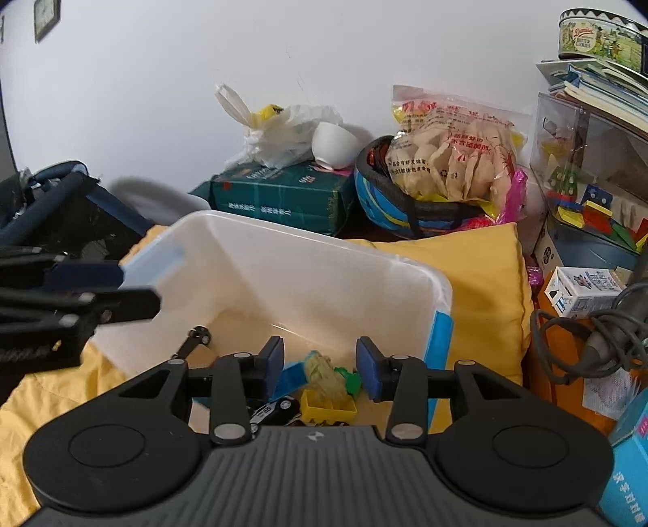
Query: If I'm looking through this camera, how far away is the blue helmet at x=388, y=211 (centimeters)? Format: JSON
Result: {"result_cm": 44.5}
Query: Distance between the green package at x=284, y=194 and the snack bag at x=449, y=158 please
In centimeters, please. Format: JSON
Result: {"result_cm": 27.2}
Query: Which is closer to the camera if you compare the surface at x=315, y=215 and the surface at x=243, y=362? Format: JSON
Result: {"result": "surface at x=243, y=362"}
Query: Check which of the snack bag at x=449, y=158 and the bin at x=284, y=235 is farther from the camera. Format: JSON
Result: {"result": "snack bag"}
